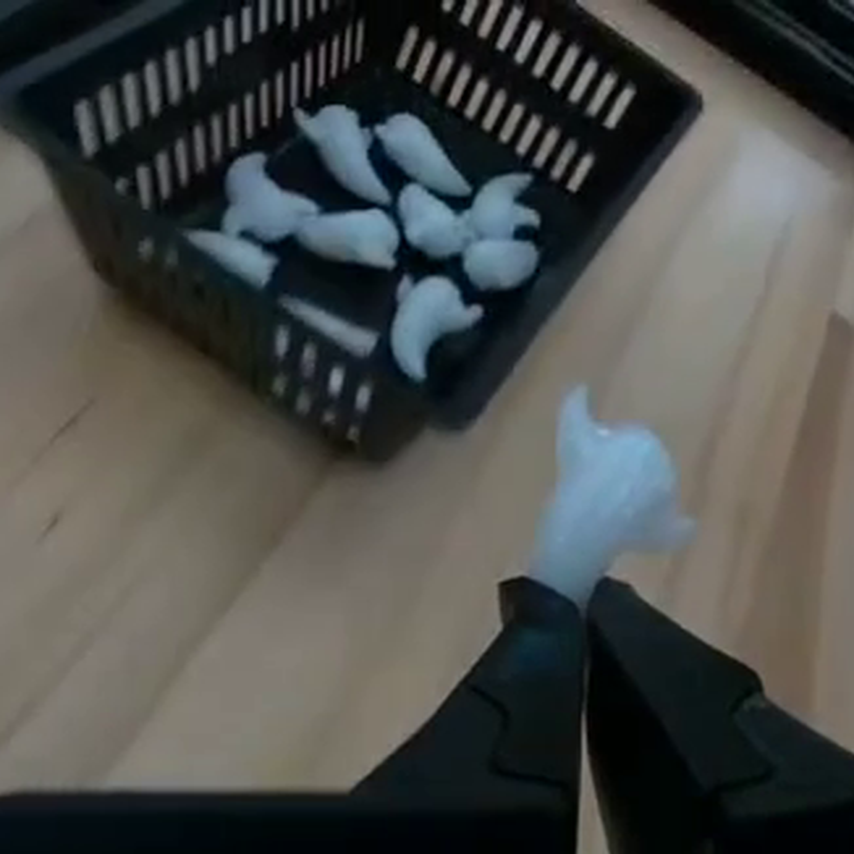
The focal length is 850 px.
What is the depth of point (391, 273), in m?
0.24
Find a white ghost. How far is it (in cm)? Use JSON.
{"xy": [412, 145], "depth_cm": 26.0}
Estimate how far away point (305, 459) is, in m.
0.21
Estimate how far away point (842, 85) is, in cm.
37.2
